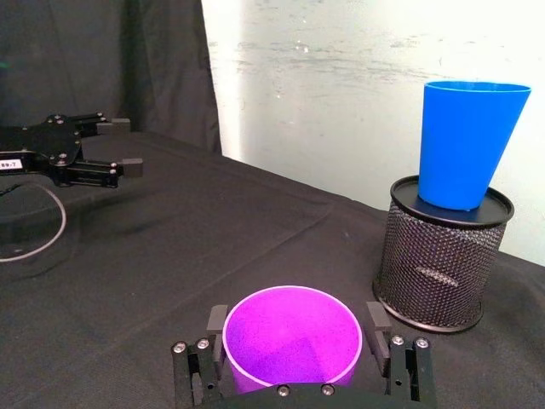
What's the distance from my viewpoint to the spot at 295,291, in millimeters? About 165 mm.
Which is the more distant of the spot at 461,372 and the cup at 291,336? The spot at 461,372.
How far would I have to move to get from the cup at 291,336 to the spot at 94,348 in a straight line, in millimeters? About 162 mm.
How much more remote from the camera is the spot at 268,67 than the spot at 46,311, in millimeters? About 599 mm.
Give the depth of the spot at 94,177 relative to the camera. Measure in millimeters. About 310 mm.
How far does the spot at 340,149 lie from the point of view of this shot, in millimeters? About 809 mm.
